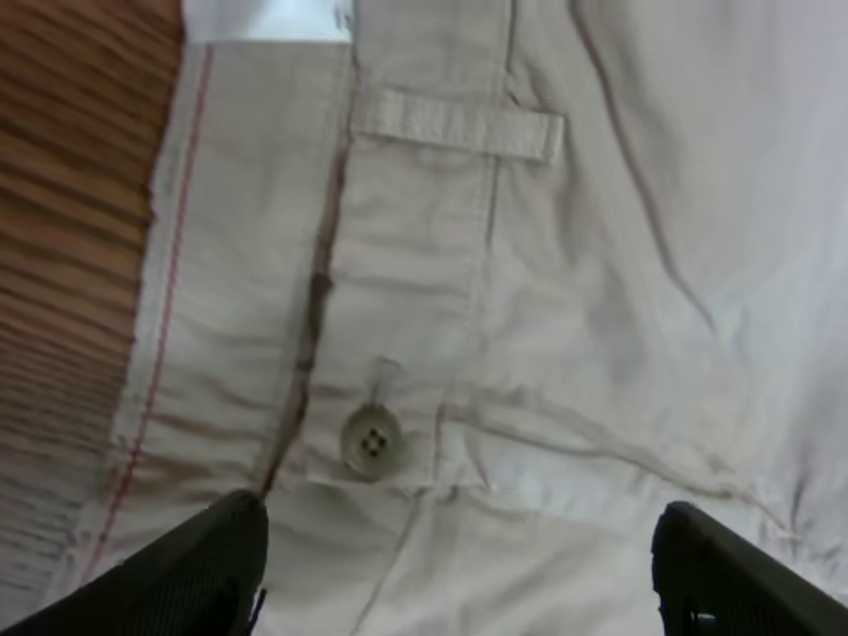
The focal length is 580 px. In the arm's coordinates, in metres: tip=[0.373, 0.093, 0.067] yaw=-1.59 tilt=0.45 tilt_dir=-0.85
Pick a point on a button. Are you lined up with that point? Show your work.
Button: at (368, 439)
Where the gripper would land: (374, 397)
Error right in the image: about -0.002 m
Error up in the image: about -0.012 m
Image right, in the arm's axes = (cos(yaw), sin(yaw)) = (cos(-1.59), sin(-1.59)) = (-0.019, -1.000)
Image up, in the arm's axes = (-sin(yaw), cos(yaw)) = (1.000, -0.019)
Move = error right * image right + error up * image up = -0.002 * (-0.019, -1.000) + (-0.012) * (1.000, -0.019) = (-0.012, 0.002) m
New position = tip + move = (0.373, 0.093) + (-0.012, 0.002) = (0.361, 0.095) m
Length of the move = sqrt((-0.012)^2 + 0.002^2) = 0.012 m
Lined up (within 0.02 m)? 0.012 < 0.02, so yes
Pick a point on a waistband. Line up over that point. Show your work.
Waistband: at (251, 265)
Where the gripper would land: (374, 397)
Error right in the image: about -0.032 m
Error up in the image: about 0.038 m
Image right, in the arm's axes = (cos(yaw), sin(yaw)) = (cos(-1.59), sin(-1.59)) = (-0.019, -1.000)
Image up, in the arm's axes = (-sin(yaw), cos(yaw)) = (1.000, -0.019)
Move = error right * image right + error up * image up = -0.032 * (-0.019, -1.000) + 0.038 * (1.000, -0.019) = (0.039, 0.031) m
New position = tip + move = (0.373, 0.093) + (0.039, 0.031) = (0.412, 0.124) m
Length of the move = sqrt(0.039^2 + 0.031^2) = 0.050 m
Lined up before the move (within 0.02 m)? 0.050 >= 0.02, so no
